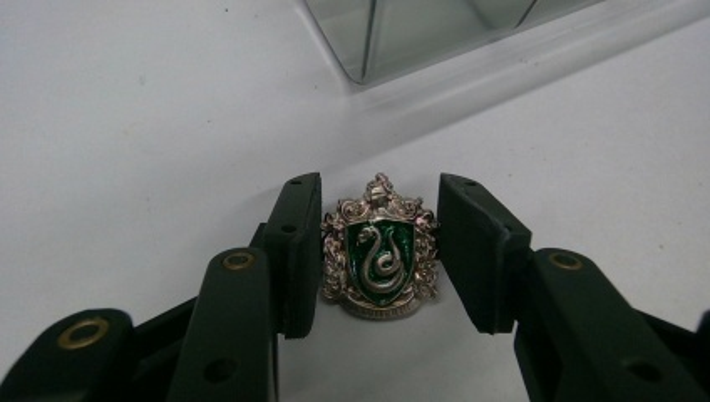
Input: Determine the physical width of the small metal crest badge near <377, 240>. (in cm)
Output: I'd estimate 2.9 centimetres.
